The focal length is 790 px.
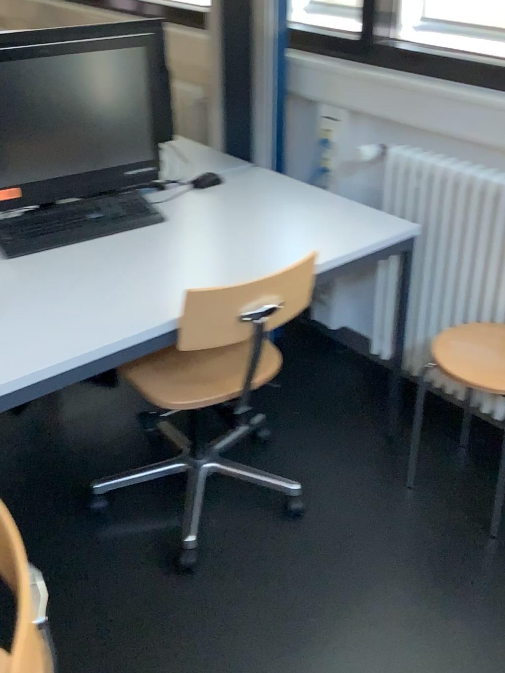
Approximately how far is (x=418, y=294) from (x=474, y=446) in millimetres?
507

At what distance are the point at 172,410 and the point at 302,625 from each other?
2.02ft

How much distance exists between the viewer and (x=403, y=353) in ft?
8.61

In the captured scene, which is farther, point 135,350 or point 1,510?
point 135,350

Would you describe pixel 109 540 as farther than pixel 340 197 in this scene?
No

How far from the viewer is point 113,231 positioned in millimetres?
2132

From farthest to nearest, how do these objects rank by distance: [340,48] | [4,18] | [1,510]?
[4,18]
[340,48]
[1,510]

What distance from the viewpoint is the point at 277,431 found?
101 inches

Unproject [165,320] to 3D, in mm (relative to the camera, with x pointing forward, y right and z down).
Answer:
(1738, -190, -36)

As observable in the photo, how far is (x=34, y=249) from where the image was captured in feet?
6.64

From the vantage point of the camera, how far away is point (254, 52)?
2.43 metres

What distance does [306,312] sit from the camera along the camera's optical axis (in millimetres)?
3100

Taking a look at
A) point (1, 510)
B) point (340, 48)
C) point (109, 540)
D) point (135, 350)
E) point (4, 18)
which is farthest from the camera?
point (4, 18)

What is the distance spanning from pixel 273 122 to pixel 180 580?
5.05 ft

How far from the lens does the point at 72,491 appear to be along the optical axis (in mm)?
2339

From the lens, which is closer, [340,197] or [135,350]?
[135,350]

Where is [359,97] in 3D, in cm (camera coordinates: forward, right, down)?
(250, 34, -77)

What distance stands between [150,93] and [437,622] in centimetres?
155

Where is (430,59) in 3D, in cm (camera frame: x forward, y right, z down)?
(235, 54, -84)

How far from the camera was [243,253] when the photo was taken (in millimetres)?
1987

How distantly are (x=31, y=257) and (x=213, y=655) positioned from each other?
1.04 meters

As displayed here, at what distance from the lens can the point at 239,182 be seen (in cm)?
247

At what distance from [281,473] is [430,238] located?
0.84m
